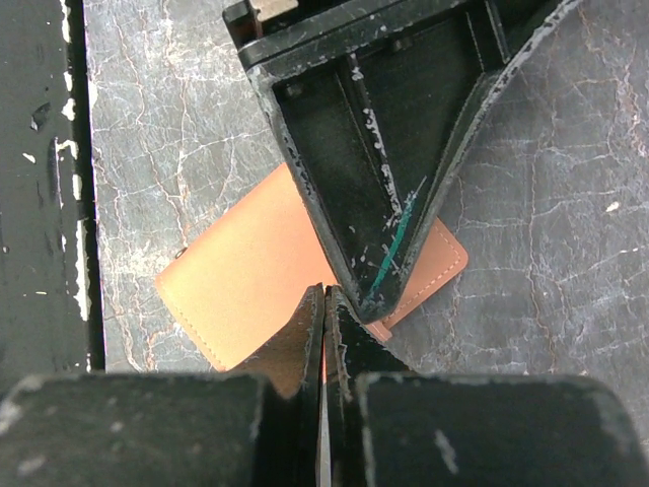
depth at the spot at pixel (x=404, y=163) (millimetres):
124
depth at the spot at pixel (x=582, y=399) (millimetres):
32
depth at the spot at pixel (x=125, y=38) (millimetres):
188
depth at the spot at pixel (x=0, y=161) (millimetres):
199
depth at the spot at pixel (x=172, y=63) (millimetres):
188
